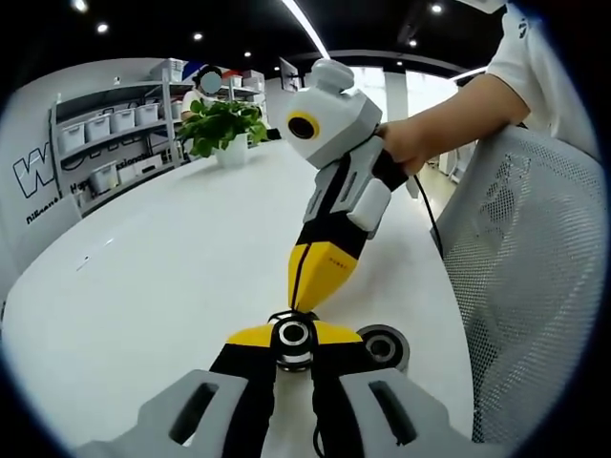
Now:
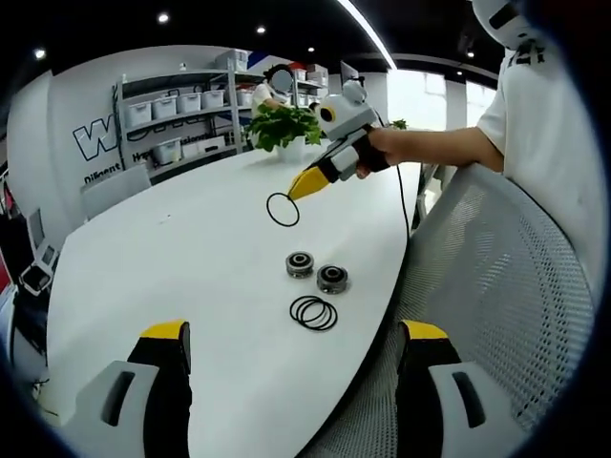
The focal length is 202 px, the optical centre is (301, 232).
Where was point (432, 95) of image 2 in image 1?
[372, 88]
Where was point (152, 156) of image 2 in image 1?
[89, 186]
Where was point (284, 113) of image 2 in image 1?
[221, 108]
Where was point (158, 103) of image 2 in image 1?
[91, 124]
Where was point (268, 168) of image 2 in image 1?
[207, 176]
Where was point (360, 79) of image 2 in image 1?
[300, 78]
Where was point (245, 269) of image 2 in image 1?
[190, 361]
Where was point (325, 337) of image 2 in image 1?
out of view
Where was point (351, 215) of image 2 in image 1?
hidden
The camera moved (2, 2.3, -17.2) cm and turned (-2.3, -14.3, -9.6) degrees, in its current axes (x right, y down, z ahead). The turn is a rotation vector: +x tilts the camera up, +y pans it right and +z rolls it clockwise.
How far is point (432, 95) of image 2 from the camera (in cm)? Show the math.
Same point in image 1: (372, 88)
Lens distortion: too large to triangulate
Estimated depth ≈ 359.7 cm
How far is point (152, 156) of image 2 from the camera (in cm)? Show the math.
Same point in image 1: (89, 186)
Lens distortion: too large to triangulate
Estimated depth ≈ 192.3 cm
